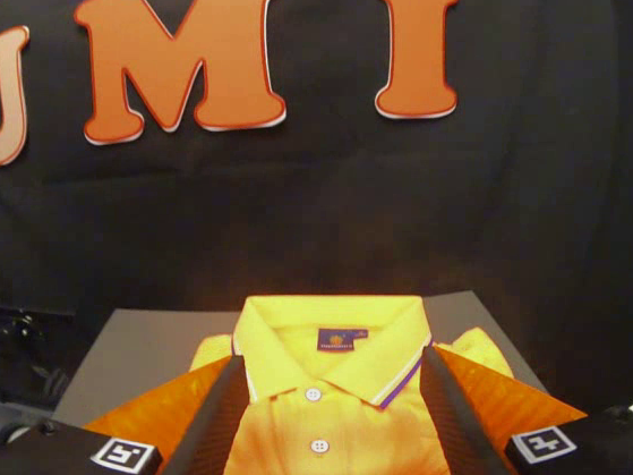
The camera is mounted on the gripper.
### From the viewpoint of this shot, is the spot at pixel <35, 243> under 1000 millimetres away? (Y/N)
Y.

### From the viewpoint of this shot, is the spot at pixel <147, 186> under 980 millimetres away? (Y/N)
Y.

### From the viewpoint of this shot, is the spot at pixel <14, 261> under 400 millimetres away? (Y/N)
N.

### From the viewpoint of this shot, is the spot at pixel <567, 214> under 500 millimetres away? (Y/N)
N.

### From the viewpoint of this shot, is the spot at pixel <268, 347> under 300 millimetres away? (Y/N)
Y.

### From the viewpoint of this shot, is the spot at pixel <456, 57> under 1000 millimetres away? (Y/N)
Y.

